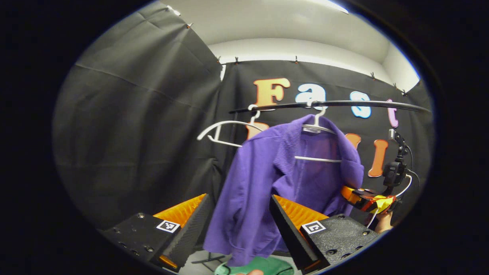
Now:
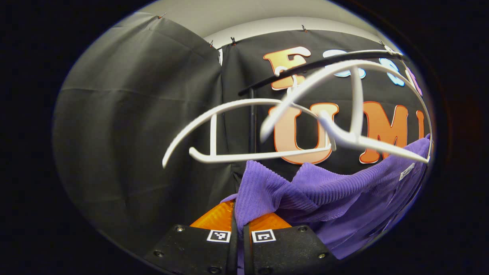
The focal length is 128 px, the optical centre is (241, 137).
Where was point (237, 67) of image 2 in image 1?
[233, 86]
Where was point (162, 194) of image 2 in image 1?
[163, 167]
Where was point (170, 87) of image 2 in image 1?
[184, 95]
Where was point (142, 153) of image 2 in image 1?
[159, 136]
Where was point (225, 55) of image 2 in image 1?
[226, 72]
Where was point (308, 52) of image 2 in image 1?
[288, 84]
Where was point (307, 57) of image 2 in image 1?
[285, 88]
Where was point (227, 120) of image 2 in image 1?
hidden
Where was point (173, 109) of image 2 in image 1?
[183, 111]
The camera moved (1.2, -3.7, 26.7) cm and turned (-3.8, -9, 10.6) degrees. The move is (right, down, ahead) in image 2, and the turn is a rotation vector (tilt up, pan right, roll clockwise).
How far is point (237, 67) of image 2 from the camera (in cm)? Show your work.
Match in image 1: (233, 86)
Lens distortion: too large to triangulate
Depth by eye ≈ 75.3 cm
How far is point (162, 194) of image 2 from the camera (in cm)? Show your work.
Match in image 1: (163, 167)
Lens distortion: too large to triangulate
Depth by eye ≈ 36.0 cm
